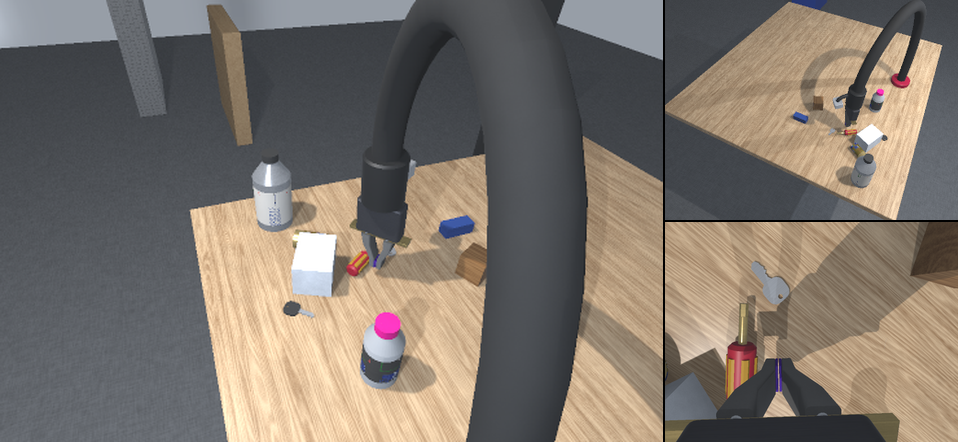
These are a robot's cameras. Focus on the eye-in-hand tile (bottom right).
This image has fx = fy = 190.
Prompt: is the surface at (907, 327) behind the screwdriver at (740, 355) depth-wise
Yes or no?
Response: yes

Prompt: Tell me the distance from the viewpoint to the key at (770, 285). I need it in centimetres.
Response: 14.9 centimetres

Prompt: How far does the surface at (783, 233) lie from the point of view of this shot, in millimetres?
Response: 147 millimetres

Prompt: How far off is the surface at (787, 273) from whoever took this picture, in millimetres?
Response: 153 millimetres

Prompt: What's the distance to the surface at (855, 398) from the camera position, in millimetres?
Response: 189 millimetres

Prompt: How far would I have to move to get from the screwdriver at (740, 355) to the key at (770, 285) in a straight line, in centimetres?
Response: 6.1 centimetres

